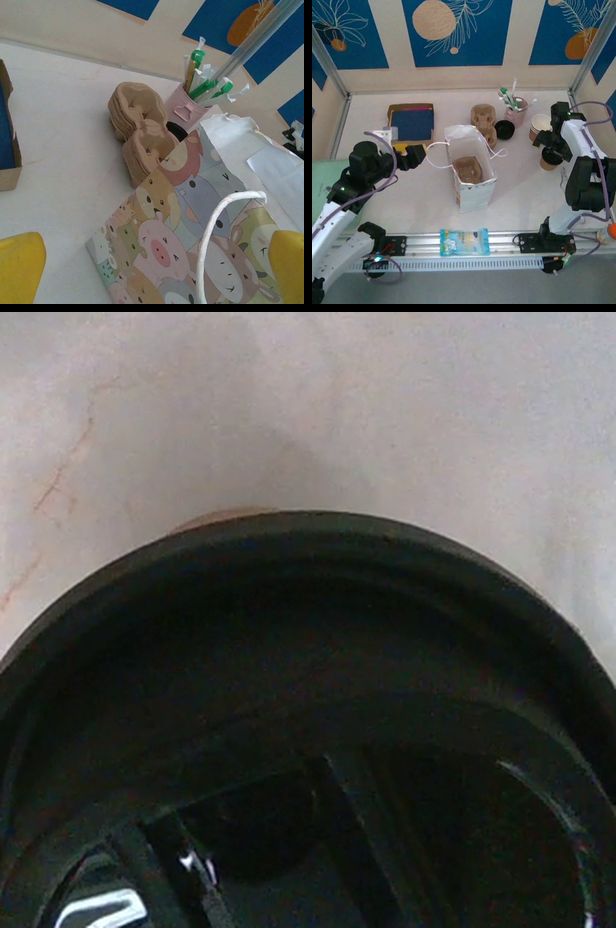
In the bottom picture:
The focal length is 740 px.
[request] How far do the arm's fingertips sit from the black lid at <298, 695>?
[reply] roughly 3.3 cm
